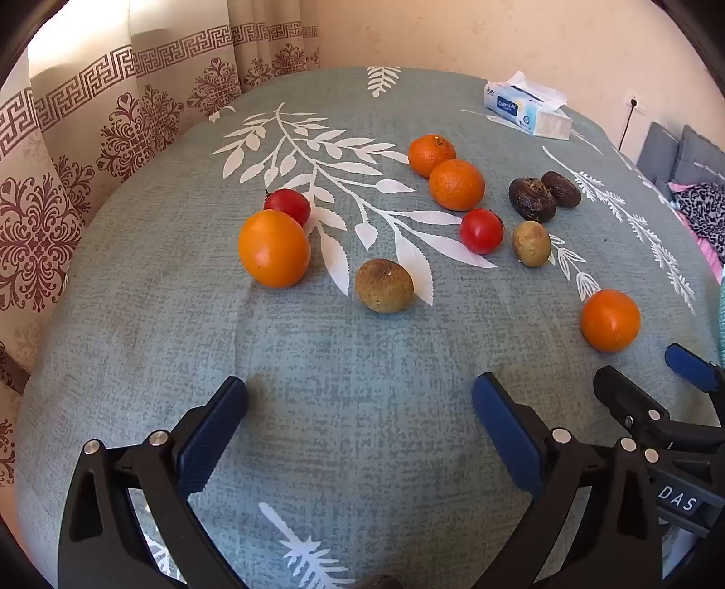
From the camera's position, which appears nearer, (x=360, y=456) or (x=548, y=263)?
(x=360, y=456)

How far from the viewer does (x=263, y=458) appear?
0.093 meters

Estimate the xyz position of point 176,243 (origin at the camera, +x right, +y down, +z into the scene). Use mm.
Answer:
(-128, -39, 163)

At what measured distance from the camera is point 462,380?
112 millimetres

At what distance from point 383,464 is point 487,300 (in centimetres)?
9.7

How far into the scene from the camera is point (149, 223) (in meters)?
0.172

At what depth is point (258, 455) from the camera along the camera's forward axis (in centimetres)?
9.4

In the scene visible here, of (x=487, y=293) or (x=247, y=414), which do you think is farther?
(x=487, y=293)

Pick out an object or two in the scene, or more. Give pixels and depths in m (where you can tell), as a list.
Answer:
- counter [363, 453]: 0.095 m
- small red tomato [288, 205]

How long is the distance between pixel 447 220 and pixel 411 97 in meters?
0.298

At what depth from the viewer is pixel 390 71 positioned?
0.394 metres

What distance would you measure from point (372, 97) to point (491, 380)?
0.411m

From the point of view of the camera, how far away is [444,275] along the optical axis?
0.487ft

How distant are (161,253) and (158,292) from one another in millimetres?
35

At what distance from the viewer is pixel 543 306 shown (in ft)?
0.441

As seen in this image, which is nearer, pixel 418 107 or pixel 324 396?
pixel 324 396

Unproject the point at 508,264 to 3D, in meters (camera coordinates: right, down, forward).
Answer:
(0.091, -0.021, 0.153)

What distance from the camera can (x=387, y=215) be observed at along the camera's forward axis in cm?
17.7
